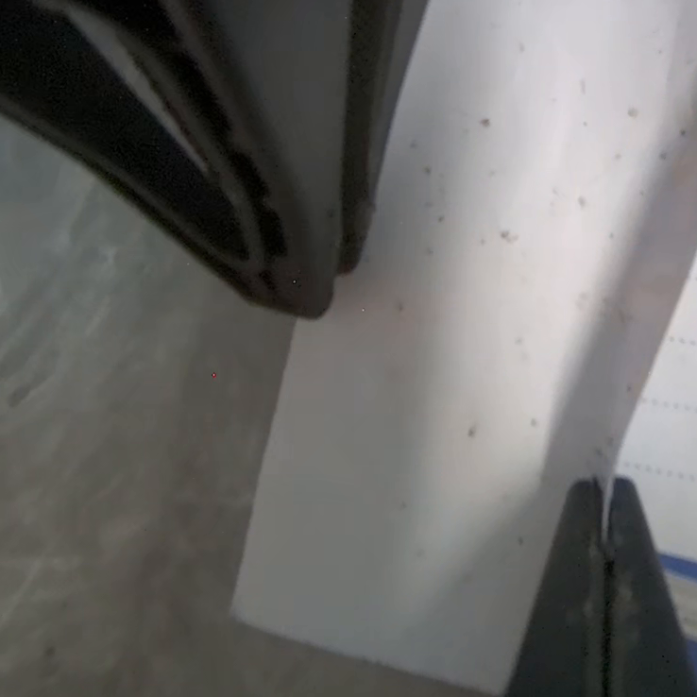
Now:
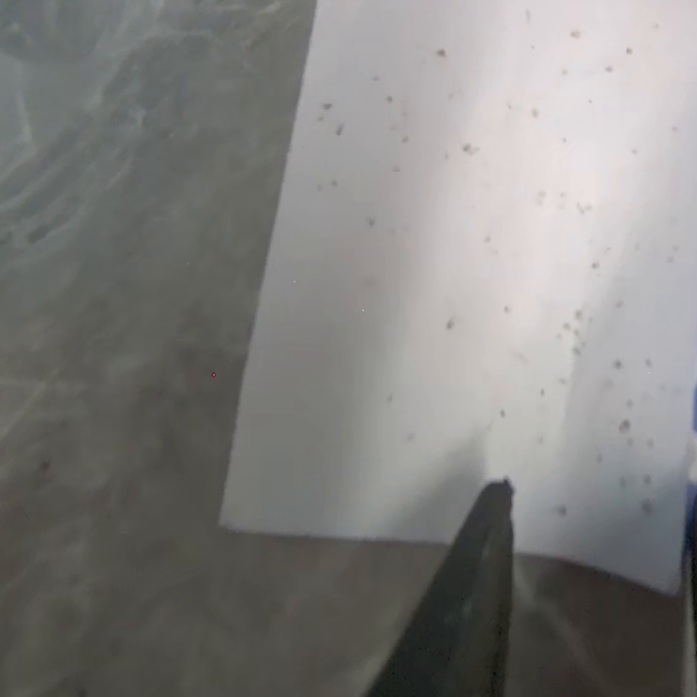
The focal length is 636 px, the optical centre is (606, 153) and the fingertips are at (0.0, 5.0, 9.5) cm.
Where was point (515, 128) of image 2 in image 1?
[559, 217]
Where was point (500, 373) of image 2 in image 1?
[520, 493]
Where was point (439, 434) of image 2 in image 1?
[453, 553]
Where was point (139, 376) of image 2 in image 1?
[138, 542]
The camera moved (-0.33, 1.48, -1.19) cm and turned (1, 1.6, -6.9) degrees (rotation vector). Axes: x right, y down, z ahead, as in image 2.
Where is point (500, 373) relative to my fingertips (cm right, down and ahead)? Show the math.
Same point in image 1: (520, 493)
Lens distortion: small
Corrected for the turn = (520, 493) rotated by (-1, -1.6, 6.9) degrees = (459, 495)
Shift in y = 495 - 373 = 122 px
Pixels from centre = 495 - 153 = 342 px
Depth = (focal length * move down - pixels from centre * move ahead) / shift = (636 * 1.48 - 342 * (-1.19)) / 122 = (941.28 - (-406.98)) / 122 = 1348.26 / 122 = 11.1 cm
Right of the camera: about -1.9 cm
Down from the camera: about 3.6 cm
Offset = (right, down, depth) - fingertips = (-1.9, 3.6, 11.1) - (0.0, 5.0, 9.5) = (-1.9, -1.4, 1.6) cm
Would closing now pinch that exact spot? no
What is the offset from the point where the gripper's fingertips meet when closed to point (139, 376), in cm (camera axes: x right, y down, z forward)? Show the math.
Same point in image 1: (138, 542)
Lens distortion: small
Corrected for the turn = (138, 542) rotated by (-1, -1.6, 6.9) degrees = (59, 504)
Shift in y = 504 - 376 = 128 px
Pixels from centre = 504 - 153 = 351 px
Depth = (focal length * move down - pixels from centre * move ahead) / shift = (636 * 1.48 - 351 * (-1.19)) / 128 = (941.28 - (-417.69)) / 128 = 1358.97 / 128 = 10.6 cm
Right of the camera: about -7.8 cm
Down from the camera: about 3.5 cm
Offset = (right, down, depth) - fingertips = (-7.8, 3.5, 10.6) - (0.0, 5.0, 9.5) = (-7.8, -1.5, 1.1) cm
Would closing now pinch that exact spot? no
